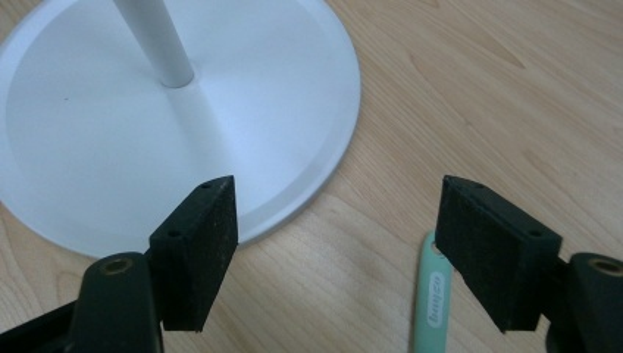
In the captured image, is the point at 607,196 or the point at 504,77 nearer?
the point at 607,196

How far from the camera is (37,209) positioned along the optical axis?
152 millimetres

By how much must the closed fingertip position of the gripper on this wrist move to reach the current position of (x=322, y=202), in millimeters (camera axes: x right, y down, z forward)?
(-3, 7, 58)

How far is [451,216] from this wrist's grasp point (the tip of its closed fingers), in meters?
0.04

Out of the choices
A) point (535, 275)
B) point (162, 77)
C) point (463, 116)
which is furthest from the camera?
point (463, 116)

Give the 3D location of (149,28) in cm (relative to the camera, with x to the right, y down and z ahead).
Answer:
(-7.1, -6.5, 13.9)

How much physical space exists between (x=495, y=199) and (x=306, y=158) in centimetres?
9.9

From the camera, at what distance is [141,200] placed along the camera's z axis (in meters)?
0.16

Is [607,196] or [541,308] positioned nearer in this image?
[541,308]

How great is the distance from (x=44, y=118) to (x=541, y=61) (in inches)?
11.94

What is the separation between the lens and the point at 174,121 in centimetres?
17.2

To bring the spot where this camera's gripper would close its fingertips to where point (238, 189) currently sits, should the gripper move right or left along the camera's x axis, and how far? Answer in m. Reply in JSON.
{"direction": "left", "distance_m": 0.045}

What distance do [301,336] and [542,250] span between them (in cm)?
11.2

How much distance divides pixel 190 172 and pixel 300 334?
0.311 ft

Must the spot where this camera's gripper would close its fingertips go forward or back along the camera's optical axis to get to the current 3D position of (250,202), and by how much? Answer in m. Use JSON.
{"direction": "forward", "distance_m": 0.046}

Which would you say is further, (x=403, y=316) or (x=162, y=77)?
(x=162, y=77)

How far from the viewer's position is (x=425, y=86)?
20.1 centimetres

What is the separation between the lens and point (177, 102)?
6.92 inches

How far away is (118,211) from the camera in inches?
6.05

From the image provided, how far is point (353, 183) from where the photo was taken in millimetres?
175

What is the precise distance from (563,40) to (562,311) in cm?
23.5

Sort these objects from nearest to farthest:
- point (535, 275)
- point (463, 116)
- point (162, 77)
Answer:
point (535, 275) < point (162, 77) < point (463, 116)

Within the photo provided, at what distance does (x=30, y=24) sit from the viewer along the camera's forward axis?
192 mm

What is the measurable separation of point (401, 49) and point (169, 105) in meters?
0.15

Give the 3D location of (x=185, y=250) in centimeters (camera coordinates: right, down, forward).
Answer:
(-2.6, 1.5, 6.5)

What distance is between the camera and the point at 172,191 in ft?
0.52

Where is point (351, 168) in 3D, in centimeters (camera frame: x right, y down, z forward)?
(2.3, -0.4, 17.8)
